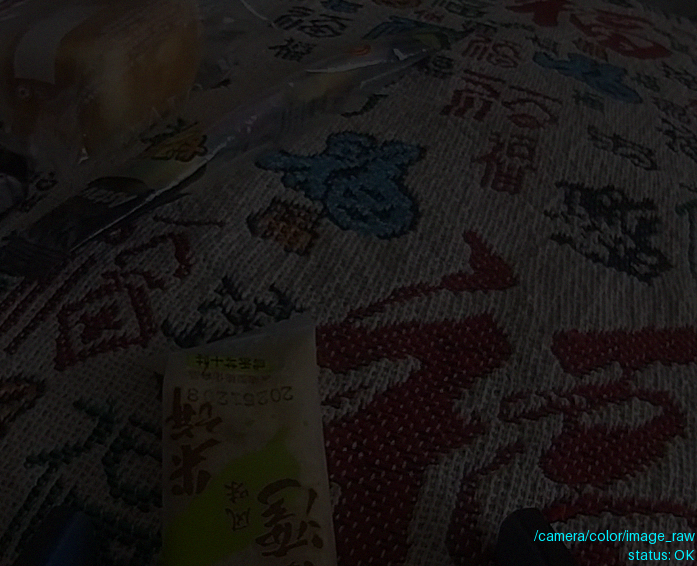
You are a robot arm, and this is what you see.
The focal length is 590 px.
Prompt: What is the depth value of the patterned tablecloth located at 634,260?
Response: ~18.1 cm

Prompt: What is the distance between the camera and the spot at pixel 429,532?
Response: ~11.3 cm

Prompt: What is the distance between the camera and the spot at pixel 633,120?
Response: ~25.1 cm

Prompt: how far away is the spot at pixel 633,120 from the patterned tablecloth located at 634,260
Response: ~10.8 cm

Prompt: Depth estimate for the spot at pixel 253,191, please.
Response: ~19.1 cm

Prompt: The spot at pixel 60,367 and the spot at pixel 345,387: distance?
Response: ~7.3 cm

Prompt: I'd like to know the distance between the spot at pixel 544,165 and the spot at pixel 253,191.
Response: ~10.7 cm

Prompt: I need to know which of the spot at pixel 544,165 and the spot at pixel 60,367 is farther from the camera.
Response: The spot at pixel 544,165

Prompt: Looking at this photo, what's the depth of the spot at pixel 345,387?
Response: ~13.9 cm

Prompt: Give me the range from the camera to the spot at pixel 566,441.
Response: ~13.1 cm

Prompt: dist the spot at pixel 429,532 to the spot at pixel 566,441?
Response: ~4.2 cm

